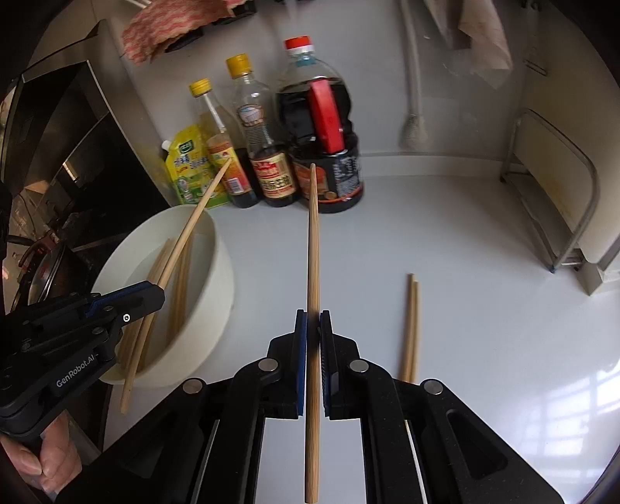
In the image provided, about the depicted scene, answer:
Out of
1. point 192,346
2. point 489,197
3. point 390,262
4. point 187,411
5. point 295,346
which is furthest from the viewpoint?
point 489,197

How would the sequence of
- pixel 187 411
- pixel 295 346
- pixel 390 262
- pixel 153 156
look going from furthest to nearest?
pixel 153 156 → pixel 390 262 → pixel 295 346 → pixel 187 411

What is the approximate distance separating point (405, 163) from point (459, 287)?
9.46 inches

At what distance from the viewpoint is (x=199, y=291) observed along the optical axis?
0.296 metres

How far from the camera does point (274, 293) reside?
0.980 ft

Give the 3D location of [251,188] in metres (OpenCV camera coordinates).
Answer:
(-0.105, -0.132, 0.395)

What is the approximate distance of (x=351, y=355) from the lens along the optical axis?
0.087m

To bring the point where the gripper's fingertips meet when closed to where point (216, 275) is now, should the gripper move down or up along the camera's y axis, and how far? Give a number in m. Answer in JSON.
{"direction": "up", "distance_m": 0.024}

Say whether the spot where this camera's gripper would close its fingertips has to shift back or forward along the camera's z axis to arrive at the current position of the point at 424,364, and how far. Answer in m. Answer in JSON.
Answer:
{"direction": "forward", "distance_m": 0.077}

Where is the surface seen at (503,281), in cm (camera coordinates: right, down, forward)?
(24.4, 2.2, 23.0)

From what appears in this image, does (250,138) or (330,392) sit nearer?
(330,392)

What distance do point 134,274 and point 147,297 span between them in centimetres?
31.0

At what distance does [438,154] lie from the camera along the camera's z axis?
0.345m

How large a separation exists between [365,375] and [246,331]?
0.229 m

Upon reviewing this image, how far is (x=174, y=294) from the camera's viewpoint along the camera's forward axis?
0.991 ft

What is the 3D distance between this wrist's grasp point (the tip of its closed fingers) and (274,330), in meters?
0.151

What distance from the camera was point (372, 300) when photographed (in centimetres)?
26.4

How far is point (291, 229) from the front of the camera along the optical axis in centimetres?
36.3

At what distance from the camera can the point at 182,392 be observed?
61mm

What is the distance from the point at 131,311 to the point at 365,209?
32.8cm

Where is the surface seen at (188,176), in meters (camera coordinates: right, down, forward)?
(-0.251, -0.178, 0.418)

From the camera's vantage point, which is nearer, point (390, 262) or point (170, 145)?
point (390, 262)

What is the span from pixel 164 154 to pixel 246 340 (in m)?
0.416

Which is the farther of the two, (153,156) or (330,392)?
(153,156)

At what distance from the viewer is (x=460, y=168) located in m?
0.348

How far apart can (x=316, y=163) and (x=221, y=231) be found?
213 millimetres

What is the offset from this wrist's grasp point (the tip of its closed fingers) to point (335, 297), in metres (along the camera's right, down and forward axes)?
(0.027, 0.002, 0.148)
